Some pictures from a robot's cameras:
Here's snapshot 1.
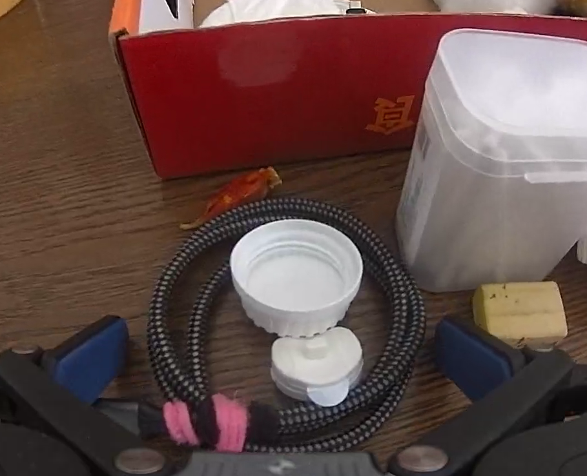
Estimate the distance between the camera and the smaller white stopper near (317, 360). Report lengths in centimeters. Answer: 13.8
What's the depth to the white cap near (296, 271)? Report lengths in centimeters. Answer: 14.8
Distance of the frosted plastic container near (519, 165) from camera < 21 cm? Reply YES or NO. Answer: YES
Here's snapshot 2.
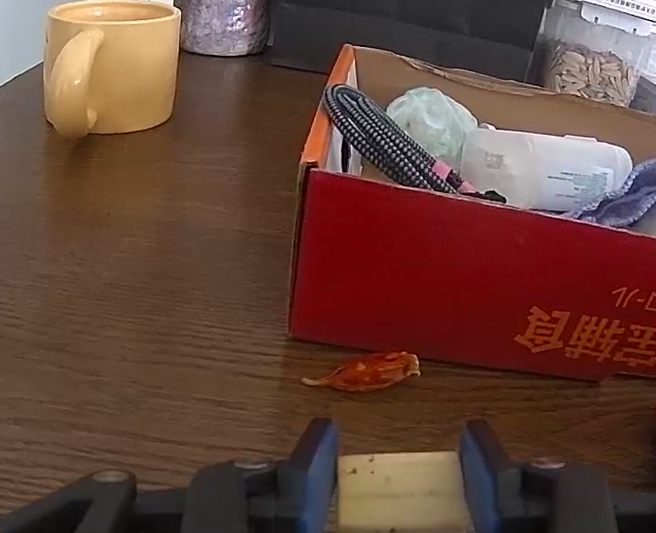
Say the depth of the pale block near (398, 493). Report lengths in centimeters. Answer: 12.9
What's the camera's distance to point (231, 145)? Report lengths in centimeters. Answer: 42.2
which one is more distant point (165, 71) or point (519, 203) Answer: point (165, 71)
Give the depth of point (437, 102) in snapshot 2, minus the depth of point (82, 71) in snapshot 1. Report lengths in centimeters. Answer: 13.9
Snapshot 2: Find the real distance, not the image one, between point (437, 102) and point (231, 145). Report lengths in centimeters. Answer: 13.7
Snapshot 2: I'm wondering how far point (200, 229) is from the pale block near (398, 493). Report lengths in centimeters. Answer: 21.7
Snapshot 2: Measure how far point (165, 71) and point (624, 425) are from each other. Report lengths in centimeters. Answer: 35.3
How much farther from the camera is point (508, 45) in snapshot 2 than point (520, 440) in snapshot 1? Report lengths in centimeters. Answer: 53.5
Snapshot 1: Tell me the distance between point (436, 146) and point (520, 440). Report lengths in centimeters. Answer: 7.8
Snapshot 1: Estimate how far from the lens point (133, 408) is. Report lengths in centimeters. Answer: 12.8
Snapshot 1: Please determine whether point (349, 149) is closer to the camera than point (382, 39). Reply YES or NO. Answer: NO
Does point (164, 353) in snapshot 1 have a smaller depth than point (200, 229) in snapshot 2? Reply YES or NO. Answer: YES
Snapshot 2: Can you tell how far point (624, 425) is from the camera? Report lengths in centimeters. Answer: 23.1
